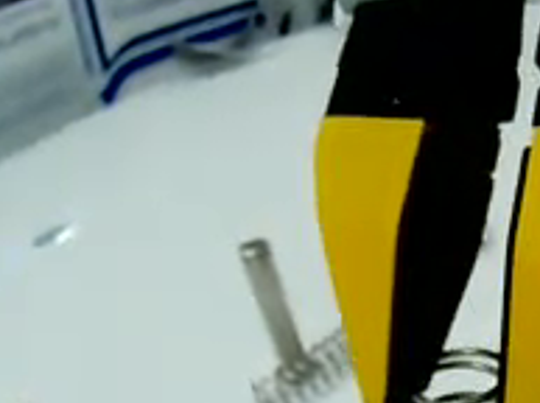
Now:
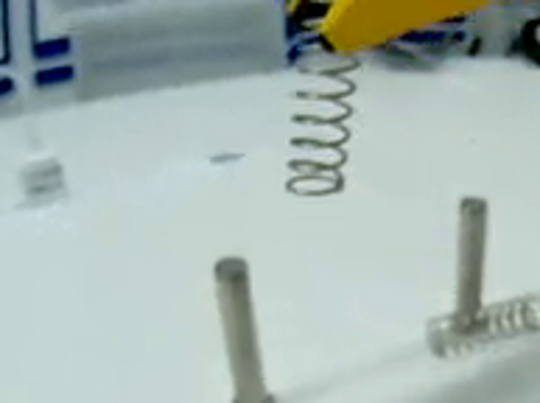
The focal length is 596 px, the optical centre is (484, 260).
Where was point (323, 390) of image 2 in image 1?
out of view
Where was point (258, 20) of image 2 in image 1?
[69, 62]
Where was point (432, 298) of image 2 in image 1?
[261, 344]
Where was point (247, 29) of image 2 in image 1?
[60, 74]
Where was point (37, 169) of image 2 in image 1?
out of view
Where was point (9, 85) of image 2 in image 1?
out of view
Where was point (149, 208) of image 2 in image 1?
out of view
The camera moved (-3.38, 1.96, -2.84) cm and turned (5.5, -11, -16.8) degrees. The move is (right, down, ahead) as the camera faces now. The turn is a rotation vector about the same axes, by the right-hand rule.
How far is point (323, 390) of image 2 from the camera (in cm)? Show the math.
Same point in image 1: out of view, so can't triangulate
Estimated depth: about 21.2 cm
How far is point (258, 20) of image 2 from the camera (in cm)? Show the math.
Same point in image 1: (69, 62)
Lens distortion: too large to triangulate
Estimated depth: about 106.0 cm
